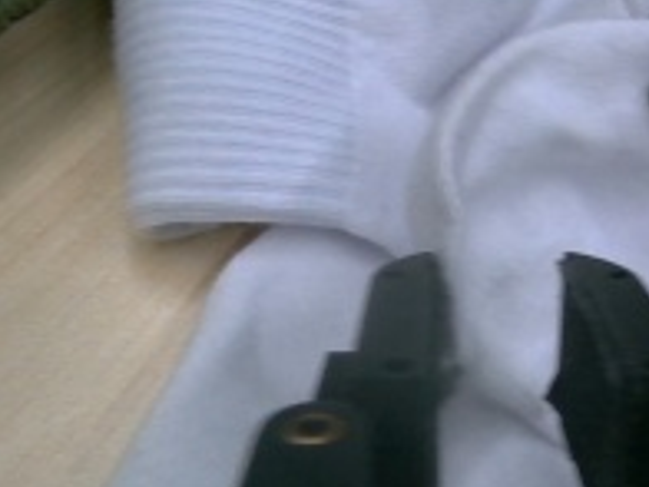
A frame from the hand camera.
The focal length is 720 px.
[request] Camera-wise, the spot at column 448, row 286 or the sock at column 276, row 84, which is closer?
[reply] I'd say the spot at column 448, row 286.
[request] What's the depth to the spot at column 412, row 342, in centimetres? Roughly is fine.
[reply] About 8 centimeters from the camera.
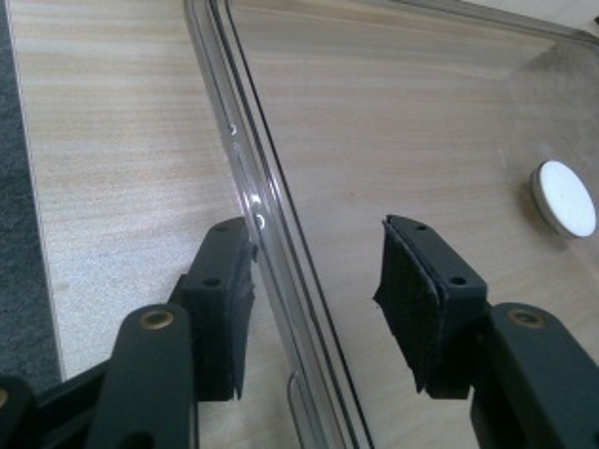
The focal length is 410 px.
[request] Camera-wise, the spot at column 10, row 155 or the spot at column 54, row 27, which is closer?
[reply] I'd say the spot at column 54, row 27.
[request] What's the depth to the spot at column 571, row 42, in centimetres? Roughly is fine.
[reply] About 29 centimeters from the camera.
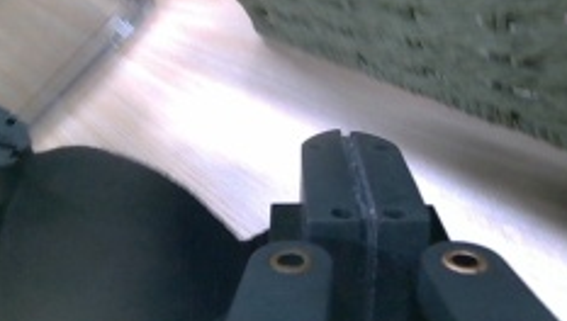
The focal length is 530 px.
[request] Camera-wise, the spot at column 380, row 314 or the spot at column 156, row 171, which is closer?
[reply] I'd say the spot at column 380, row 314.
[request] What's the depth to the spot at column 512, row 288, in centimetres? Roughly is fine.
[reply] About 7 centimeters from the camera.
